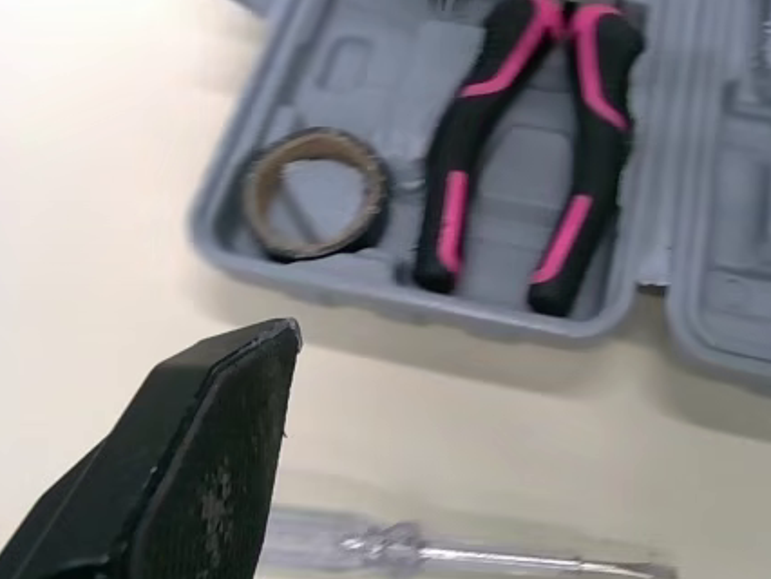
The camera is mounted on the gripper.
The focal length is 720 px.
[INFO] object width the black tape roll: 4.1 cm
